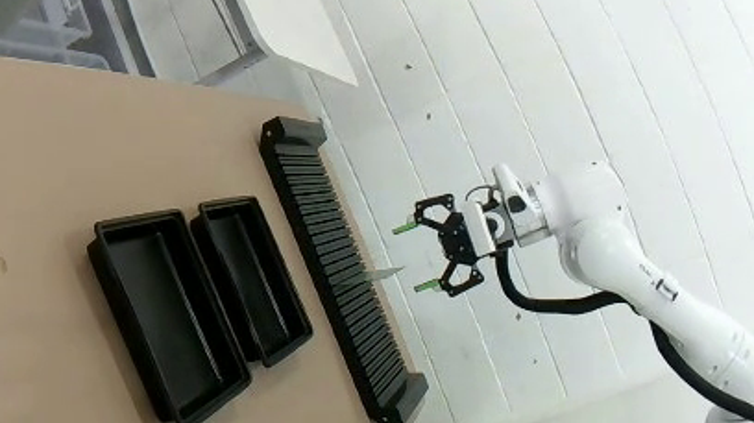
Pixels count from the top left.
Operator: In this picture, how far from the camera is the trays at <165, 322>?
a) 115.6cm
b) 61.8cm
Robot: b) 61.8cm
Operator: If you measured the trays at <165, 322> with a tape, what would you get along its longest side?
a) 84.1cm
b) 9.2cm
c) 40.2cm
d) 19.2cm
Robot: d) 19.2cm
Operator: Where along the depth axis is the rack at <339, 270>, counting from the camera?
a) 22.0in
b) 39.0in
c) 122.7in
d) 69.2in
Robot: b) 39.0in
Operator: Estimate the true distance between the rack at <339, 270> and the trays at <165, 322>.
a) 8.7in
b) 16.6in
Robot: b) 16.6in
